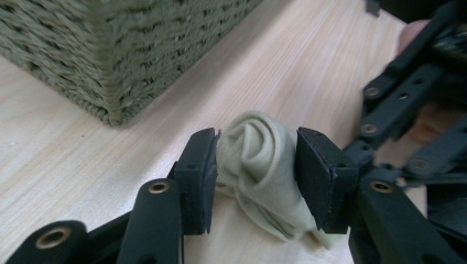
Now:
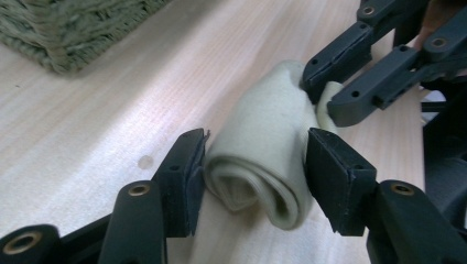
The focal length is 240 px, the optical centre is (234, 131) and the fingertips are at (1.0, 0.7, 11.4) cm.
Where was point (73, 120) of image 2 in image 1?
[122, 164]
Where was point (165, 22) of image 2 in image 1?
[195, 78]
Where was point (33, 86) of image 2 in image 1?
[94, 136]
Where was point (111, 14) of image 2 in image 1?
[155, 79]
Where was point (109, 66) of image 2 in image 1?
[149, 118]
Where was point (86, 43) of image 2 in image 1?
[134, 101]
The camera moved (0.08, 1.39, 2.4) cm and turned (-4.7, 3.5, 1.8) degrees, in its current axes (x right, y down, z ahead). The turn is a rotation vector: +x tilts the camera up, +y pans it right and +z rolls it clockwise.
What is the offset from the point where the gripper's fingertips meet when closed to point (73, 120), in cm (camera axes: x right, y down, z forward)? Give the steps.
Same point in image 1: (122, 164)
Lens distortion: small
With the camera's turn undone = (122, 164) rotated by (4.7, -3.5, -1.8) degrees = (105, 149)
Shift in x = 105 - 73 = 32 px
Pixels from centre = 105 - 234 = -129 px
Depth = (focal length × move right - pixels from centre × move ahead) / shift = (240 × 0.08 - (-129) × 2.4) / 32 = (19.2 - (-309.6)) / 32 = 328.8 / 32 = 10.3 cm
Right of the camera = (x - centre x) × depth / focal length = (73 - 234) × 10.3 / 240 = -6.9 cm
Down from the camera = (y - centre y) × depth / focal length = (120 - 131) × 10.3 / 240 = -0.5 cm
Offset = (right, down, depth) - fingertips = (-6.9, -0.5, 10.3) - (1.0, 0.7, 11.4) = (-7.9, -1.2, -1.1) cm
Would the fingertips close on that exact spot? no
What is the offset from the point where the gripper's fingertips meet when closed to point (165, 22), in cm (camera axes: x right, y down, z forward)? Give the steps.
Same point in image 1: (195, 78)
Lens distortion: small
With the camera's turn undone = (195, 78) rotated by (4.7, -3.5, -1.8) degrees = (177, 58)
Shift in y = 58 - 22 = 36 px
Pixels from centre = 58 - 131 = -73 px
Depth = (focal length × move down - pixels from centre × move ahead) / shift = (240 × 1.39 - (-73) × 2.4) / 36 = (333.6 - (-175.2)) / 36 = 508.8 / 36 = 14.1 cm
Right of the camera = (x - centre x) × depth / focal length = (165 - 234) × 14.1 / 240 = -4.1 cm
Down from the camera = (y - centre y) × depth / focal length = (22 - 131) × 14.1 / 240 = -6.4 cm
Offset = (right, down, depth) - fingertips = (-4.1, -6.4, 14.1) - (1.0, 0.7, 11.4) = (-5.1, -7.1, 2.7) cm
Would the fingertips close on that exact spot? no
